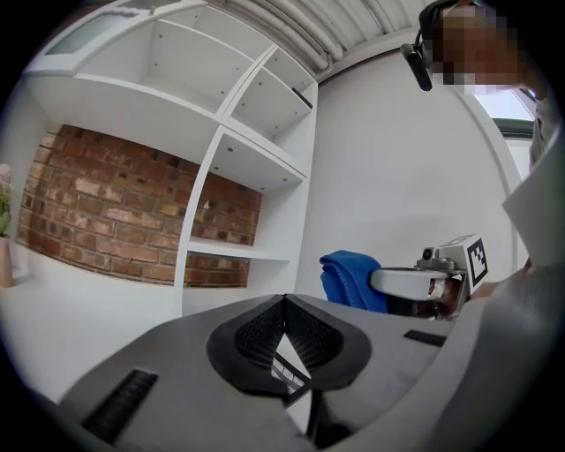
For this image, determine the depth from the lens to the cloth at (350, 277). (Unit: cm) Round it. 13 centimeters
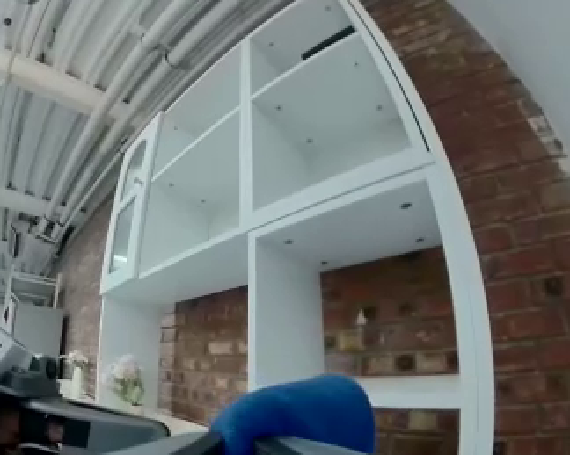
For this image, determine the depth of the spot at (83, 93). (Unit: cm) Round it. 157 centimeters
